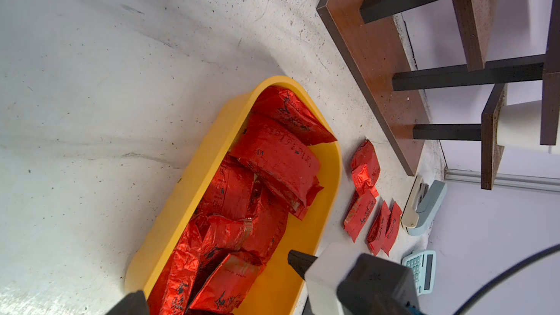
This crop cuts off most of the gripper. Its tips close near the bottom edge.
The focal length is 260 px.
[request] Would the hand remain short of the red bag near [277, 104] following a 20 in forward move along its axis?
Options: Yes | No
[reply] No
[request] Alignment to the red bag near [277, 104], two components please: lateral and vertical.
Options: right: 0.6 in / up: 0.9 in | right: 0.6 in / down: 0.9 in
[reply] right: 0.6 in / up: 0.9 in
